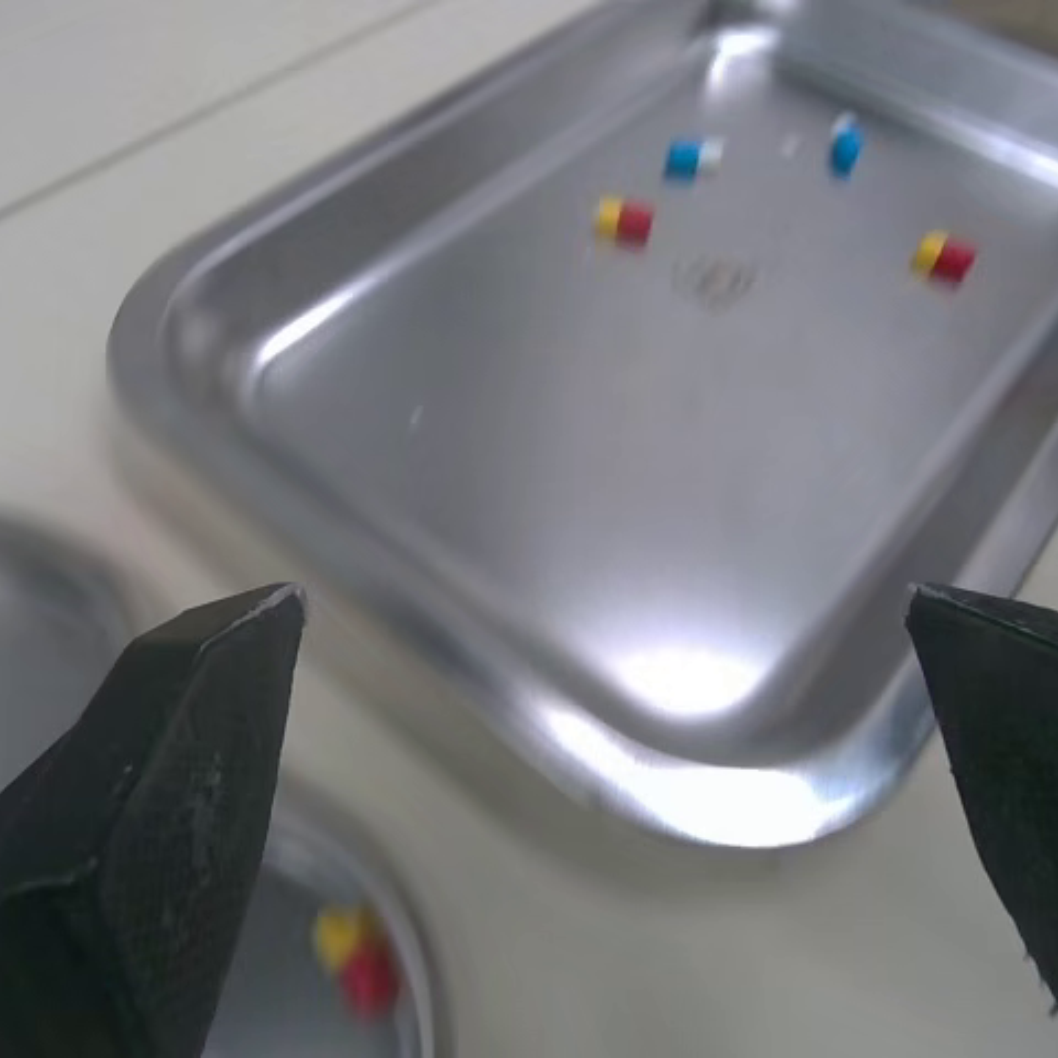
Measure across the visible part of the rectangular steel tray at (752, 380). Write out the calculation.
Physical size: about 20.0 cm
Edges: (361, 145), (1037, 552)
Size in pixels = sqrt((1037 - 361)^2 + (552 - 145)^2) = 789 px
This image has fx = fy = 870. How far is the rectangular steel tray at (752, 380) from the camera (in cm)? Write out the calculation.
Depth = focal length * physical size / size in pixels = 870 * 20.0 / 789 = 22.1 cm
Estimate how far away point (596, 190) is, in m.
0.278
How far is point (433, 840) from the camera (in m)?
0.155
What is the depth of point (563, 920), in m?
0.149
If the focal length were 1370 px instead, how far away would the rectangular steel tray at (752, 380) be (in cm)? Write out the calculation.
Depth = focal length * physical size / size in pixels = 1370 * 20.0 / 789 = 34.7 cm
